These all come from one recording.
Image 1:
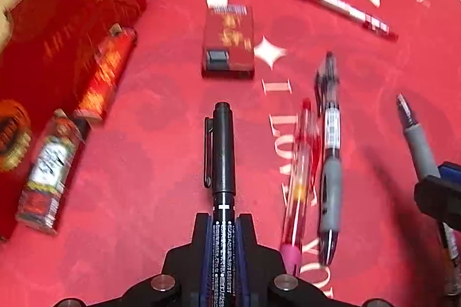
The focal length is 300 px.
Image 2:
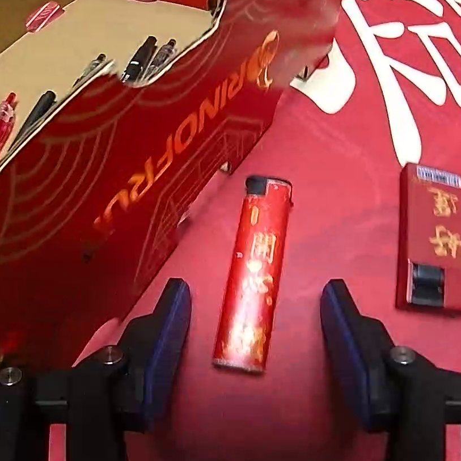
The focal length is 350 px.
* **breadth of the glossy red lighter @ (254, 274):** 1.9cm
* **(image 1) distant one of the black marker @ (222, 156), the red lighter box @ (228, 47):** the red lighter box
